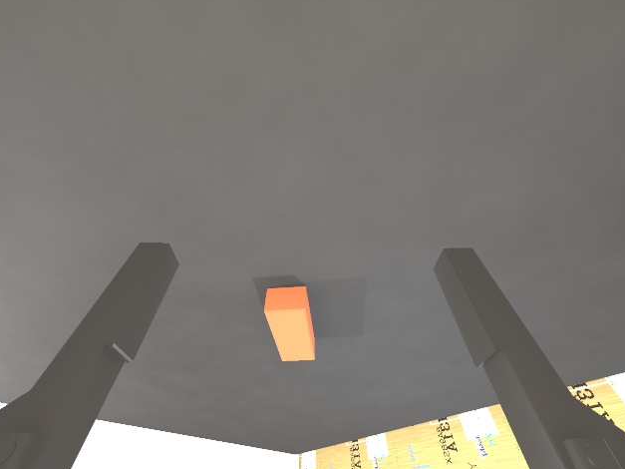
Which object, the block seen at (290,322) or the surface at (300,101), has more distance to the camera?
block seen at (290,322)
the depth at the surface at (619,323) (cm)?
32.2
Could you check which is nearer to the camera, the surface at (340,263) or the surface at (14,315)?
surface at (340,263)
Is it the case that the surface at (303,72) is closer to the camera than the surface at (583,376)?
Yes
